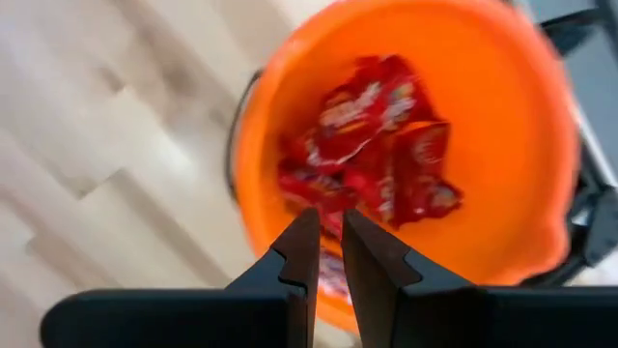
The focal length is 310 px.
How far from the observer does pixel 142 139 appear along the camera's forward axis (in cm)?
24.9

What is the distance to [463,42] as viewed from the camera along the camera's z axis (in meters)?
0.16

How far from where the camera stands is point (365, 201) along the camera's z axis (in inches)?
8.93

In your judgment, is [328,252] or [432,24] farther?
[328,252]

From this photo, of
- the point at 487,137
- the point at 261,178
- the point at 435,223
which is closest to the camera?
the point at 261,178

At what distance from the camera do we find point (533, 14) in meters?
0.28

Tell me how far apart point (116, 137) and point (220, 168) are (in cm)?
8.3

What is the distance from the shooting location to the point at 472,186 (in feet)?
0.66

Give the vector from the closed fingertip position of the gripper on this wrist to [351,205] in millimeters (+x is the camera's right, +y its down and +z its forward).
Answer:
(20, 5, 116)

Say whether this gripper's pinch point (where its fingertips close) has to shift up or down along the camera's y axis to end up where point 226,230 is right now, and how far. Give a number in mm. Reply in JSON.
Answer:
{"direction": "down", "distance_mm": 32}

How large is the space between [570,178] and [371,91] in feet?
0.37

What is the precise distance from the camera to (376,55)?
0.20 meters

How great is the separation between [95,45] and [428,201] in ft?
0.89

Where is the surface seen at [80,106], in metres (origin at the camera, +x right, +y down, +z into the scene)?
(-0.174, -0.050, 0.239)

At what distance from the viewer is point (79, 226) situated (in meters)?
0.25

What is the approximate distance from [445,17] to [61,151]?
278 mm

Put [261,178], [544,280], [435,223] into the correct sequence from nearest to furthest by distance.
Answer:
[261,178] → [435,223] → [544,280]

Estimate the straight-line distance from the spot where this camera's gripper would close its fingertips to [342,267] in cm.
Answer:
8.6

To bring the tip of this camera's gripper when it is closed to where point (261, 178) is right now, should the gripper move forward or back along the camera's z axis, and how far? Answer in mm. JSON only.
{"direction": "forward", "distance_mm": 31}

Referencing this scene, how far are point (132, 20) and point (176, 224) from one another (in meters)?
0.16

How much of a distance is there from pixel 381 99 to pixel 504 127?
0.07 metres

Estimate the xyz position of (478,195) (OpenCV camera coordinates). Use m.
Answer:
(0.107, 0.015, 0.196)

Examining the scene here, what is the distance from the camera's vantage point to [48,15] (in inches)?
8.88

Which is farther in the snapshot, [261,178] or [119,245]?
[119,245]

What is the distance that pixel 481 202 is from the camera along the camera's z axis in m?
0.19

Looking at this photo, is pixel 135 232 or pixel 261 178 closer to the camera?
pixel 261 178

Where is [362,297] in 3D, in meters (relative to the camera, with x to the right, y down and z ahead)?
(0.015, 0.033, 0.083)
